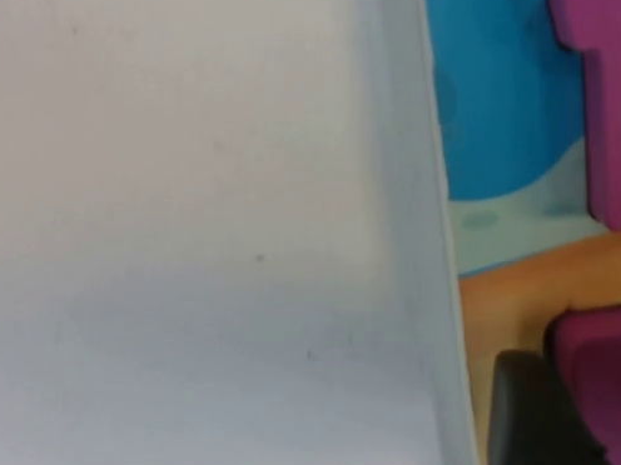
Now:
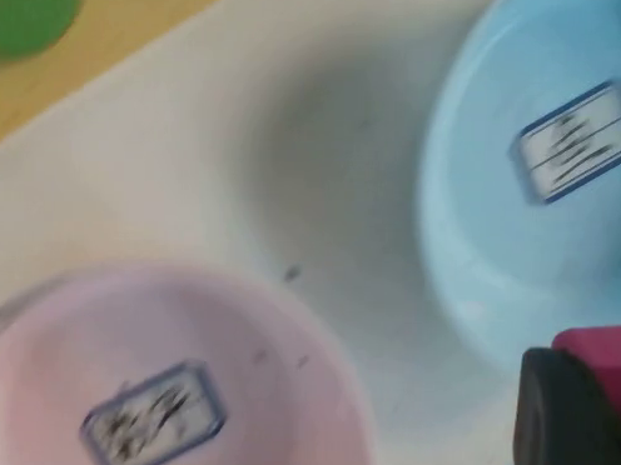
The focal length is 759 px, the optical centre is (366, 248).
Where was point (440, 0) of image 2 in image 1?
out of view
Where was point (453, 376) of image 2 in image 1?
out of view
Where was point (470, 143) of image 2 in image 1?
out of view
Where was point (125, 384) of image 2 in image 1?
out of view
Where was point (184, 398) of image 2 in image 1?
out of view
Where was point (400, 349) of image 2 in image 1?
out of view
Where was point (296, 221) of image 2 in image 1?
out of view
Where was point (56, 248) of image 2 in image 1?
out of view
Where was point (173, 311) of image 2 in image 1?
out of view
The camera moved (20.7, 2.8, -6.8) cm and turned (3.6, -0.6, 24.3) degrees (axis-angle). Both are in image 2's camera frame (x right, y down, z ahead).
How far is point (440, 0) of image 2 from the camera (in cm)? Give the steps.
Match in image 1: out of view, so can't triangulate
Estimated depth ≈ 22.9 cm
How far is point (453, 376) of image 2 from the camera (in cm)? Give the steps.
Match in image 1: out of view, so can't triangulate
Estimated depth ≈ 25.3 cm
